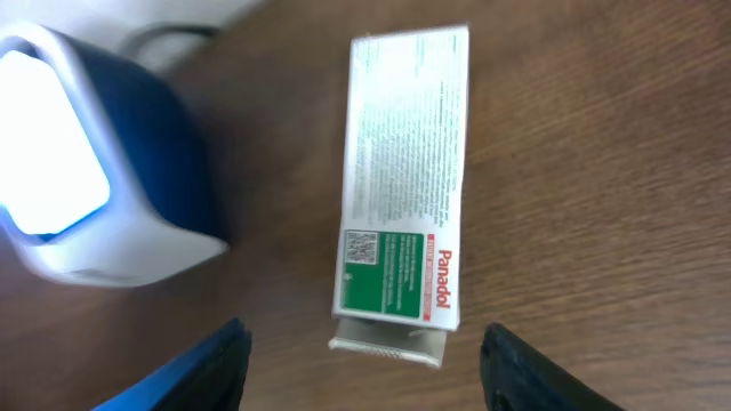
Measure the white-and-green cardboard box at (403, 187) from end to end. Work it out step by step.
Real size ≈ 15.9 cm
Edges: (392, 355), (415, 32)
Size in pixels = √((415 - 392)² + (355 - 32)²) = 324 px
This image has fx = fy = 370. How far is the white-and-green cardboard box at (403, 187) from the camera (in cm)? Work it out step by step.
Distance from the camera = focal length × real size / size in pixels = 370 × 15.9 / 324 = 18.2 cm
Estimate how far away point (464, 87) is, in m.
0.174
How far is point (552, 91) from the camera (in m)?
0.158
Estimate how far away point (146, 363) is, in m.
0.244
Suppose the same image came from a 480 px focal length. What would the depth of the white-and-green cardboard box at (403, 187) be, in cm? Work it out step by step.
Distance from the camera = focal length × real size / size in pixels = 480 × 15.9 / 324 = 23.6 cm
